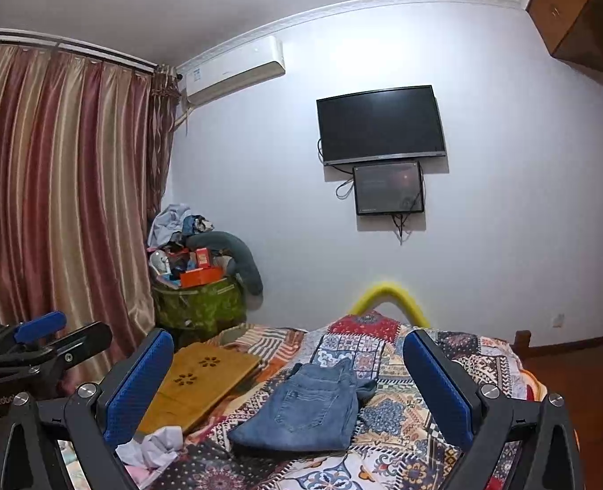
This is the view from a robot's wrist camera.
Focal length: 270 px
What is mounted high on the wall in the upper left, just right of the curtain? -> It's a white air conditioner.
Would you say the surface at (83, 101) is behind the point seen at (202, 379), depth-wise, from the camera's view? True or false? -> True.
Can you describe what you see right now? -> I see a bedroom with folded clothes on a patchwork-patterned bed, striped curtains to the left, a pile of things in the corner, and dark screens on a pale wall, with gripper jaws in the foreground.
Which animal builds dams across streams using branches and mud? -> Beavers build dams out of branches and mud.
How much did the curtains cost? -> I can't tell what the curtains cost just by looking at them.
